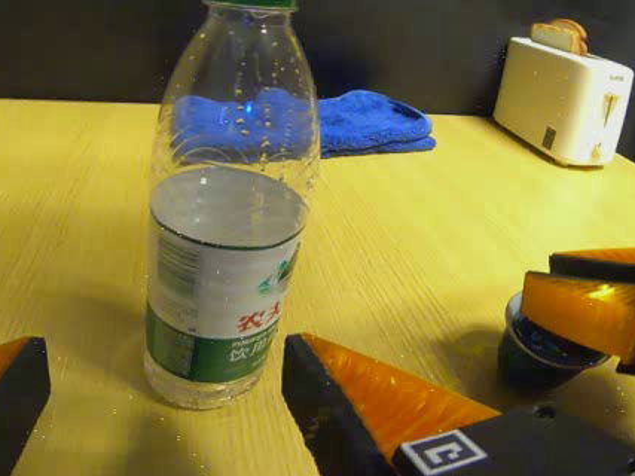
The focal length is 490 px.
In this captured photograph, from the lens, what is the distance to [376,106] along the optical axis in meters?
0.64

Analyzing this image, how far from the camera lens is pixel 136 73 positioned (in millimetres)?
519

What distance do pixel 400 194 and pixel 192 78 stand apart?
35.8 cm

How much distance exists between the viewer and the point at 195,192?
15.6 cm

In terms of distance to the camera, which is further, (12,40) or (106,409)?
(12,40)

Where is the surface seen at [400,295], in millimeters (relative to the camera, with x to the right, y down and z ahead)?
(61, 48, 340)

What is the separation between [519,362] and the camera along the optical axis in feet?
0.84

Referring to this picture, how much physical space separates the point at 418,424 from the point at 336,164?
16.67 inches

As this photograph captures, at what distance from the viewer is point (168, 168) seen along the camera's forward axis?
0.516 ft

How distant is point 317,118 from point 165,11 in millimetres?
432

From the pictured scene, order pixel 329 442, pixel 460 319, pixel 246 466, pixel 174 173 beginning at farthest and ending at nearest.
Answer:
pixel 460 319 > pixel 246 466 > pixel 174 173 > pixel 329 442

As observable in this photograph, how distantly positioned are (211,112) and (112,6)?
1.442 feet

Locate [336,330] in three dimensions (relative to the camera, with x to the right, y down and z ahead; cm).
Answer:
(1.5, 6.6, 29.8)

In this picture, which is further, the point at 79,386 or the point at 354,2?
the point at 354,2

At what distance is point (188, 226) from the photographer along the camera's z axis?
0.16 metres

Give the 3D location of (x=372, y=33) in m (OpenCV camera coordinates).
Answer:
(0.089, -0.298, 0.584)

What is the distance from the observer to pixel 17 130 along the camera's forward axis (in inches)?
17.03

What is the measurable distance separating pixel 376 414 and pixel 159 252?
0.11 metres

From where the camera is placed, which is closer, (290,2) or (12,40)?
(290,2)

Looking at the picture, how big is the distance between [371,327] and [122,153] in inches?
12.08

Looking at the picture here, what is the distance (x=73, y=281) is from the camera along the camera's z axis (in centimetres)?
27.5

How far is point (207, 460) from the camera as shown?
20.1 centimetres

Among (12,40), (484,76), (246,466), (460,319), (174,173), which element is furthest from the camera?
(484,76)
